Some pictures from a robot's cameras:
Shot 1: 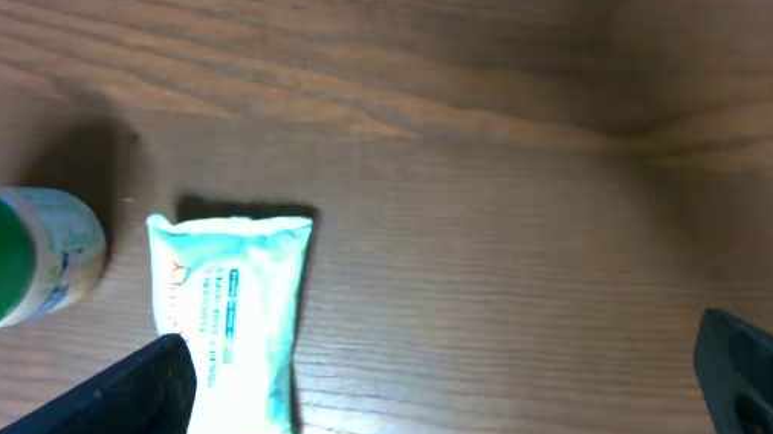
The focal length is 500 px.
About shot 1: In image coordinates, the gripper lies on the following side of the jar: right.
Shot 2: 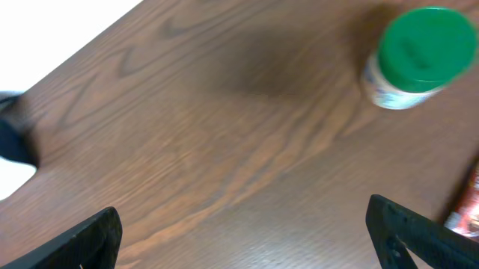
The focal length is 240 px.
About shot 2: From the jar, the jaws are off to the left as seen in the photo.
